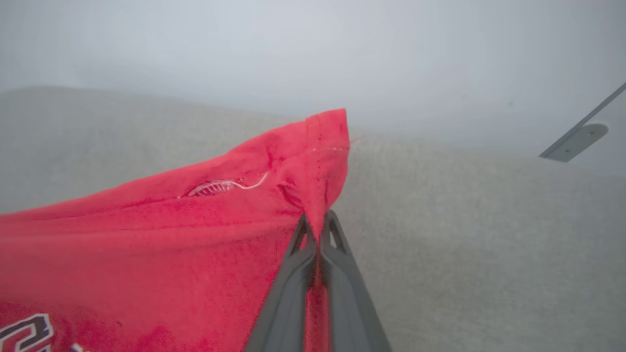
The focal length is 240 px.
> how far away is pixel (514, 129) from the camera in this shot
Pixel (514, 129) sits about 34.8 centimetres away.
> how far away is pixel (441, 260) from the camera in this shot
Pixel (441, 260) sits about 20.6 centimetres away.
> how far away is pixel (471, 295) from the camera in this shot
Pixel (471, 295) sits about 19.7 centimetres away.
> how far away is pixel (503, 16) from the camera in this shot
Pixel (503, 16) sits about 23.5 centimetres away.
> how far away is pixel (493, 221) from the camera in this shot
Pixel (493, 221) sits about 21.6 centimetres away.
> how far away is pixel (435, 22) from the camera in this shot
Pixel (435, 22) sits about 25.3 centimetres away.
